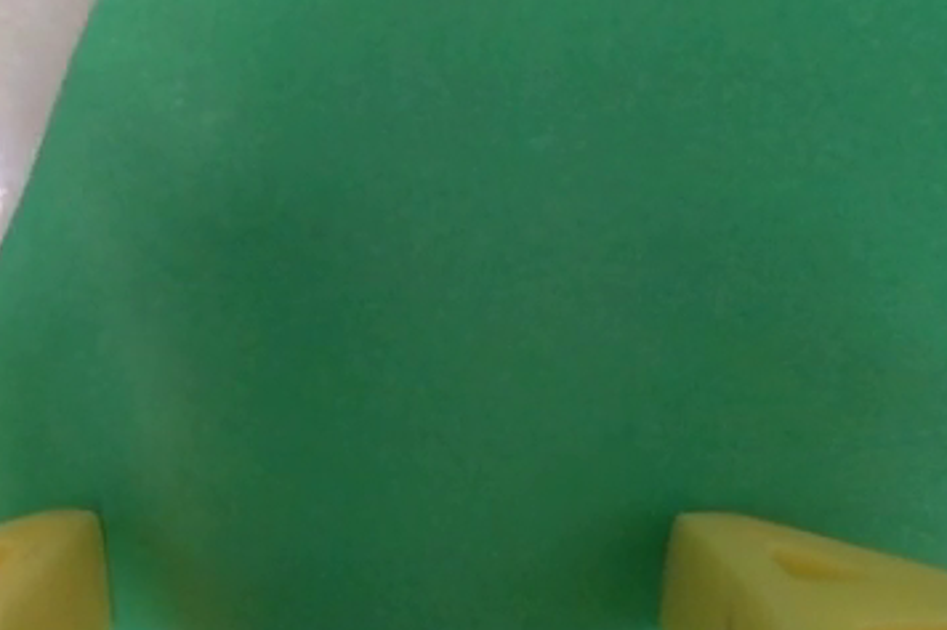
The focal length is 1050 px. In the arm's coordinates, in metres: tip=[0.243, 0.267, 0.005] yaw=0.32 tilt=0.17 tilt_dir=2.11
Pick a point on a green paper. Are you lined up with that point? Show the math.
Green paper: pixel (655, 75)
Going straight down, the gripper lands at: (393, 560)
Offset right in the image ≈ 0.019 m
Offset up in the image ≈ 0.045 m
Image right, in the arm's axes = (cos(yaw), sin(yaw)) = (cos(0.32), sin(0.32)) = (0.949, 0.315)
Image up, in the arm's axes = (-sin(yaw), cos(yaw)) = (-0.315, 0.949)
Move = offset right × image right + offset up × image up = 0.019 × (0.949, 0.315) + 0.045 × (-0.315, 0.949) = (0.004, 0.049) m
Target = tip + move = (0.243, 0.267) + (0.004, 0.049) = (0.247, 0.316) m
Length of the move = √(0.004² + 0.049²) = 0.049 m
Lined up (within 0.02 m)? 0.049 ≥ 0.02, so no
